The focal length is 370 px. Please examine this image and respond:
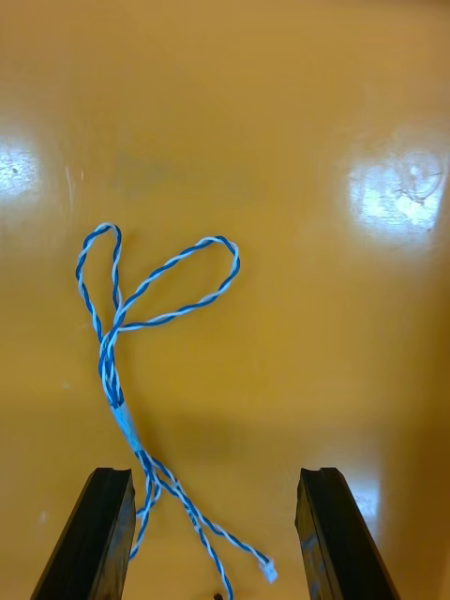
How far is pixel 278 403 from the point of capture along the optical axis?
14.5 centimetres

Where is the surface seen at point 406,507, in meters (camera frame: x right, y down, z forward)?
(0.081, 0.089, 0.156)

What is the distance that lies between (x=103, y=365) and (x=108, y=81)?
97mm

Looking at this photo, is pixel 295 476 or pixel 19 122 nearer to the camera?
pixel 19 122

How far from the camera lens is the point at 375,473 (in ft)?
0.500

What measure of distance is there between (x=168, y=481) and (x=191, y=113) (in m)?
0.139

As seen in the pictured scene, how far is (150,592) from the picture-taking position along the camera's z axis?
0.159 m

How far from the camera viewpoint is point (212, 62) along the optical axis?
0.399 feet

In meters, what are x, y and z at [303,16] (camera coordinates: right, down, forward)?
(0.028, -0.093, 0.120)

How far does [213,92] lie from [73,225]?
66 mm

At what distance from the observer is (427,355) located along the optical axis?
0.470 ft

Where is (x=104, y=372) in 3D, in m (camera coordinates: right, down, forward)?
(-0.041, 0.026, 0.134)

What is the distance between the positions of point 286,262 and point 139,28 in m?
0.092

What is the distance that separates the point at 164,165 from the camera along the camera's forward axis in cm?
12.7

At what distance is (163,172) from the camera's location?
0.419 feet

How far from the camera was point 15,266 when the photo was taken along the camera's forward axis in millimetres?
132

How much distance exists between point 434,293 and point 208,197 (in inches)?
3.62

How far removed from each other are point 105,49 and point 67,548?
0.465 ft

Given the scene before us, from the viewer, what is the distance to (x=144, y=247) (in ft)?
0.434

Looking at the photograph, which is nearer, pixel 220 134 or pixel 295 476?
pixel 220 134

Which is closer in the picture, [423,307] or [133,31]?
[133,31]
